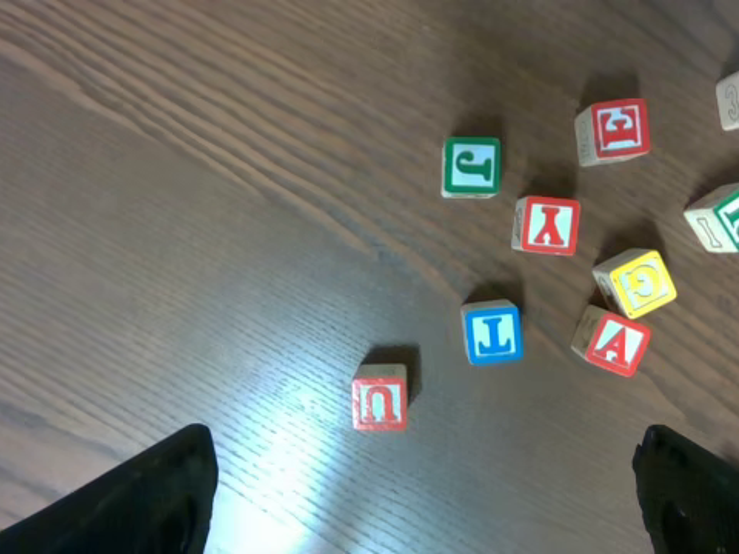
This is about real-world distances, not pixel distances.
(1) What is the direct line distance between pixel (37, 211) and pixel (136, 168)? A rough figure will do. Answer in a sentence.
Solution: Measured point to point, pixel (37, 211) and pixel (136, 168) are 7 centimeters apart.
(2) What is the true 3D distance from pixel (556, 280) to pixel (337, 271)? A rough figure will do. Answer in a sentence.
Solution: The real-world distance between pixel (556, 280) and pixel (337, 271) is approximately 13 centimeters.
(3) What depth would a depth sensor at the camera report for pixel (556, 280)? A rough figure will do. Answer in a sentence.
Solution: The camera depth at pixel (556, 280) is 30 centimeters.
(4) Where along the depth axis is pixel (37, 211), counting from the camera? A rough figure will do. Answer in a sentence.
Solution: Pixel (37, 211) appears at a camera distance of 33 centimeters.
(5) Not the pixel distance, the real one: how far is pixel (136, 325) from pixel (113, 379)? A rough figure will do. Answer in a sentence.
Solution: A string stretched from pixel (136, 325) to pixel (113, 379) would measure 4 centimeters.
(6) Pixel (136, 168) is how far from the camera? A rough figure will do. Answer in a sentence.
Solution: Measured from the camera, pixel (136, 168) is 32 centimeters away.
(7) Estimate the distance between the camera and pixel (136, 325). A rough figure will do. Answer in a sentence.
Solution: From the viewpoint of this photo, pixel (136, 325) is 33 centimeters away.
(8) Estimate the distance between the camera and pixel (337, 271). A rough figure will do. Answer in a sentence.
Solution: Pixel (337, 271) appears at a camera distance of 31 centimeters.
